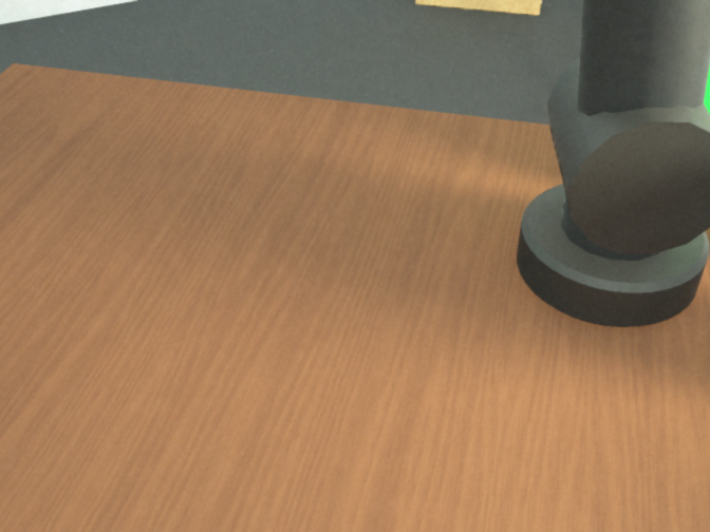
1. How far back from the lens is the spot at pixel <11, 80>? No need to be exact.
0.75 metres
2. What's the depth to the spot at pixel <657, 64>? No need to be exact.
0.41 metres
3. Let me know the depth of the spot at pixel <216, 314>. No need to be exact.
0.51 metres
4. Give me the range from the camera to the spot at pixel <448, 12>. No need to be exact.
2.46 metres
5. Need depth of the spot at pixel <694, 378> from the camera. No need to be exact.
0.47 metres
